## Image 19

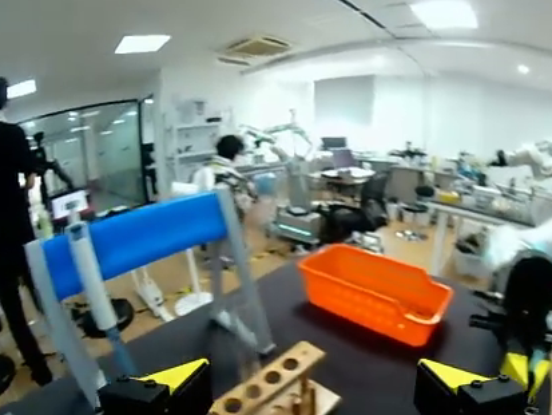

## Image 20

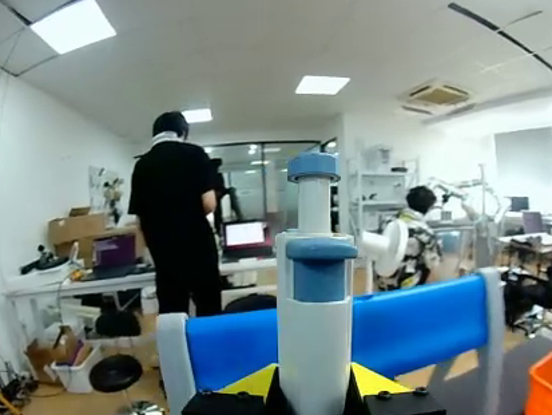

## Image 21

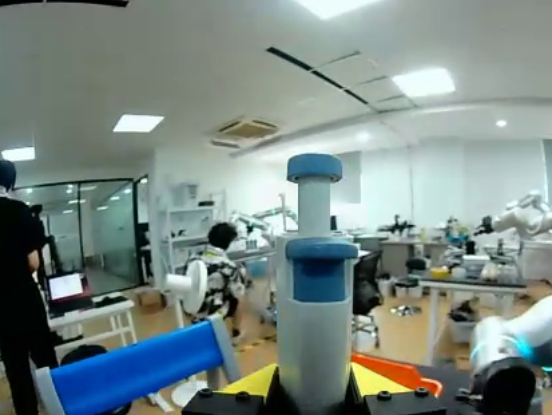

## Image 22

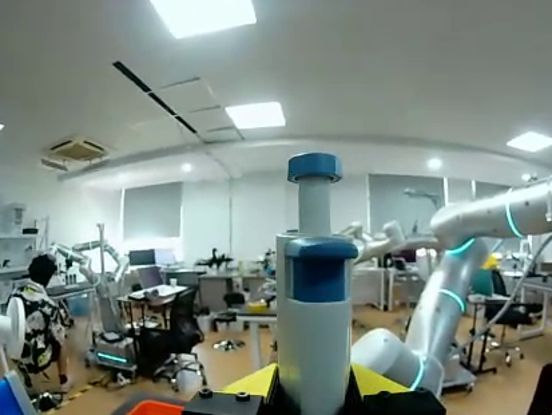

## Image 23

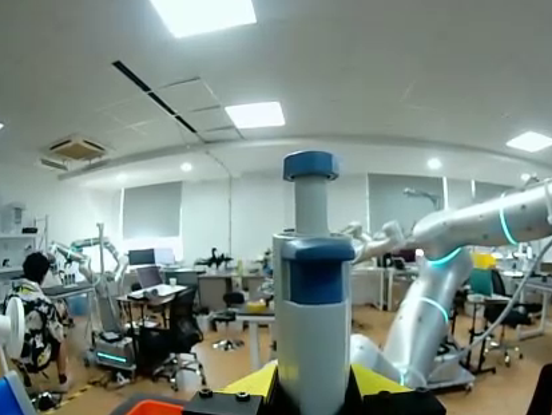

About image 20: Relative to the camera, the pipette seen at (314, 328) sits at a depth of 0.08 m.
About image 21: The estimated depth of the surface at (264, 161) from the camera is 6.23 m.
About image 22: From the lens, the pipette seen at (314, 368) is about 0.08 m away.
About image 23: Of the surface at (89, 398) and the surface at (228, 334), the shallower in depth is the surface at (89, 398).
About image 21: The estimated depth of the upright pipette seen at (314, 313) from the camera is 0.08 m.
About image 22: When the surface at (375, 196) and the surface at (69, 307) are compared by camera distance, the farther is the surface at (375, 196).
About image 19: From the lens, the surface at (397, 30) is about 2.85 m away.
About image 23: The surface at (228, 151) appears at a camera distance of 4.05 m.
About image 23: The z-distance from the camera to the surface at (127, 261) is 2.96 m.
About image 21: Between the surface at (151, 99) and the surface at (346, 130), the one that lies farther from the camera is the surface at (346, 130).
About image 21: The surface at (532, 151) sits 3.26 m from the camera.
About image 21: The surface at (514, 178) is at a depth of 3.50 m.
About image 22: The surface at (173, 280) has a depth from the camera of 2.85 m.
